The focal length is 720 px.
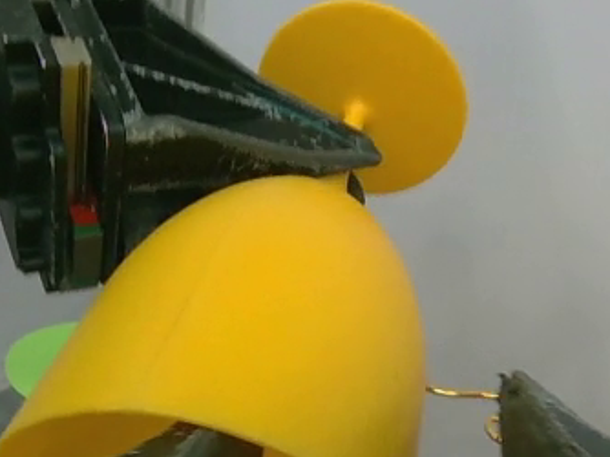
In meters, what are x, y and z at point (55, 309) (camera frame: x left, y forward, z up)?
(0.272, 0.813, -0.091)

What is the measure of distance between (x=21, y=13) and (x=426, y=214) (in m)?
0.458

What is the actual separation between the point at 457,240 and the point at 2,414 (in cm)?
45.5

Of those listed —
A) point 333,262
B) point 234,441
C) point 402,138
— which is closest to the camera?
point 234,441

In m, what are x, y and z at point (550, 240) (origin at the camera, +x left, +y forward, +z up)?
(-0.184, 0.521, -0.008)

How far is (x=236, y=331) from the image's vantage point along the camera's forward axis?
5.06 inches

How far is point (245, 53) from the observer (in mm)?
715

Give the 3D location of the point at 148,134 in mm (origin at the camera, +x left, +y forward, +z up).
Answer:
(35, 172, 21)

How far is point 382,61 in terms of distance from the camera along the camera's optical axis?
0.239 meters

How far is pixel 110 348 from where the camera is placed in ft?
0.426

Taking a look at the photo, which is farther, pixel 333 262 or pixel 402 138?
pixel 402 138

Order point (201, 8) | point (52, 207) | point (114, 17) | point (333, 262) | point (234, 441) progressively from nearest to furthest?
point (234, 441)
point (333, 262)
point (52, 207)
point (114, 17)
point (201, 8)

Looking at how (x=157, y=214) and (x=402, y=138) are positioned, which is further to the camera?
(x=402, y=138)

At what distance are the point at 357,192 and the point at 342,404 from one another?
11.5cm

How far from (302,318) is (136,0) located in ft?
0.409

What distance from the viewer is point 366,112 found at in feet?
0.819

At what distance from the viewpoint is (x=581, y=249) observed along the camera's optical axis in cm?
50.4

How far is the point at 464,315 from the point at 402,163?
36.2 cm

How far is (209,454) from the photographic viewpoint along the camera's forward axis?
0.101 meters

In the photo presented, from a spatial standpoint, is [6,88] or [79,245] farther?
[79,245]

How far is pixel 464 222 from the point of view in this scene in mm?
572

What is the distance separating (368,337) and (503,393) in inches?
1.18

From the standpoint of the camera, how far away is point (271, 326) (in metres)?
0.132
